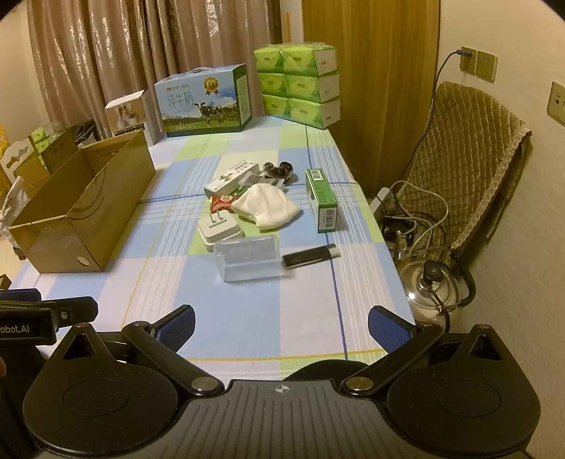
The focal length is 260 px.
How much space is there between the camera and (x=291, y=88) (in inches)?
27.62

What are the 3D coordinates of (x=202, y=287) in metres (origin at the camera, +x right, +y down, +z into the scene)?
(-0.113, 0.062, 0.363)

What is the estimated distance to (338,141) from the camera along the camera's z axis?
3.020 ft

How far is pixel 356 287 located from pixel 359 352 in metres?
0.10

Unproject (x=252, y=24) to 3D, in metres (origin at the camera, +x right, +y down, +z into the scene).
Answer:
(-0.177, -1.319, 1.178)

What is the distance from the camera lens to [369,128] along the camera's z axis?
2.918 ft

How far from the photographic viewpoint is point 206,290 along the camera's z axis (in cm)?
36.0

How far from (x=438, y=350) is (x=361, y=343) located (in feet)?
0.77

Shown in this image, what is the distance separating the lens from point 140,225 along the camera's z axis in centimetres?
48.0

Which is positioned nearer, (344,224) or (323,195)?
(323,195)

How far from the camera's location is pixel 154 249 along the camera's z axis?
0.43m

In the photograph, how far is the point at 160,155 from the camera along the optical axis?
70.2cm

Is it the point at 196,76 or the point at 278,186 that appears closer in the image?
the point at 278,186

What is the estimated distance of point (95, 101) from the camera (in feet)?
4.20

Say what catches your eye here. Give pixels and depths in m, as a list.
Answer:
- kettle (430, 286): 0.488 m

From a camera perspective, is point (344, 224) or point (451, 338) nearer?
point (451, 338)

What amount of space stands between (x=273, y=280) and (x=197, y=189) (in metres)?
0.30

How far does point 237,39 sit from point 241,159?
47.97 inches
